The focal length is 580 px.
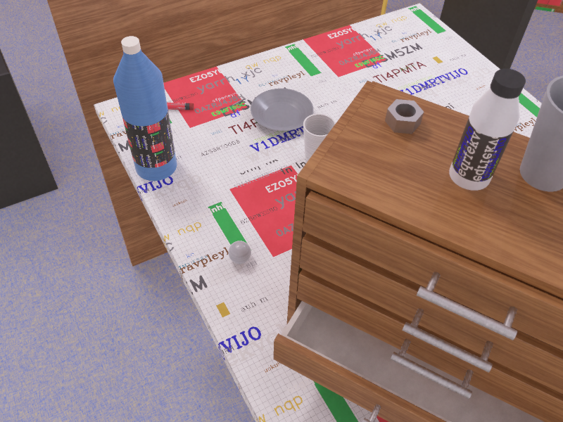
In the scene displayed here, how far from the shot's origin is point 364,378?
78.6cm

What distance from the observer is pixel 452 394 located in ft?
2.759

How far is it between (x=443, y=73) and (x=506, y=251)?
95.4cm

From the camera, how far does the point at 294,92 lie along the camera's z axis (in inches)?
53.77

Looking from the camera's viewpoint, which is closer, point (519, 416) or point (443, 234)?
point (443, 234)

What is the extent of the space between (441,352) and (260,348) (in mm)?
341

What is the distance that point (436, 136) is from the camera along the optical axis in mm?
711

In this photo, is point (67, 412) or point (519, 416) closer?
point (519, 416)

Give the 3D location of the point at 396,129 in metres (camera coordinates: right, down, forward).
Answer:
(0.140, -0.099, 0.708)

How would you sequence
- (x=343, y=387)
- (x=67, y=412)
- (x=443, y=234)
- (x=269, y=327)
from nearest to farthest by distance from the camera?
(x=443, y=234)
(x=343, y=387)
(x=269, y=327)
(x=67, y=412)

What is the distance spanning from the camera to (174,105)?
133.7cm

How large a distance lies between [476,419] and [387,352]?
0.152 metres

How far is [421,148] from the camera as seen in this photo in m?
0.697

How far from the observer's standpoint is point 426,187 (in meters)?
0.658

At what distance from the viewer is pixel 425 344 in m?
0.753

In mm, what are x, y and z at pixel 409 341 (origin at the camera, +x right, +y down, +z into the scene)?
(169, 172, 765)

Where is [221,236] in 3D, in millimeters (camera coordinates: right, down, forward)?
(-117, 50, 1126)

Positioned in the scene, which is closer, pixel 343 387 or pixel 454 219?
pixel 454 219

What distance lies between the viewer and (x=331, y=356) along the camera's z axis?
87.3cm

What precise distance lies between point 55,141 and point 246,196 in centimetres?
166.7

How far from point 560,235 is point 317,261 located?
28.4cm

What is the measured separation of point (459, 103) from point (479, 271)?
874mm

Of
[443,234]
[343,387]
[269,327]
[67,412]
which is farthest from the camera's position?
[67,412]
